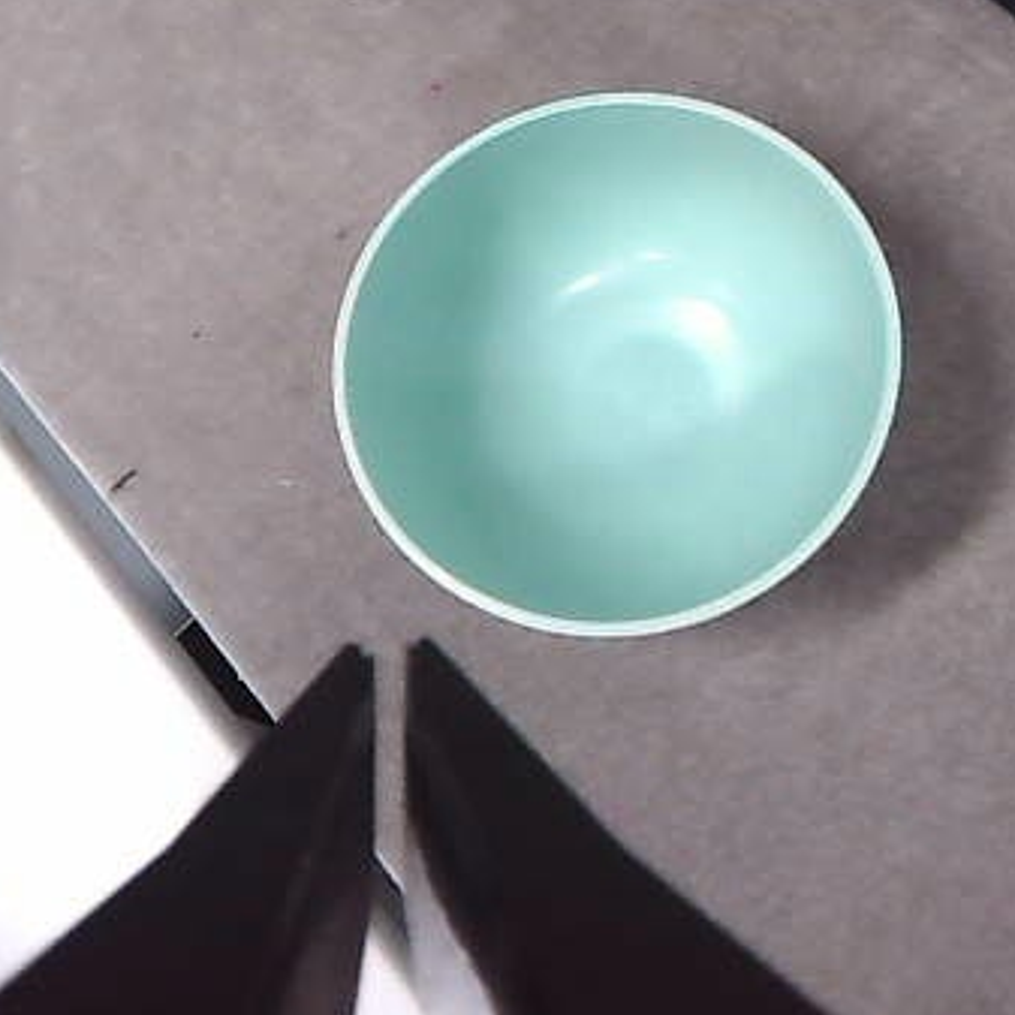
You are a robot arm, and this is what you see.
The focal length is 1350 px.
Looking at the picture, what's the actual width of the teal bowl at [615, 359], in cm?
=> 11.9 cm.
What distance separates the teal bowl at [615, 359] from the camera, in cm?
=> 33.9 cm.
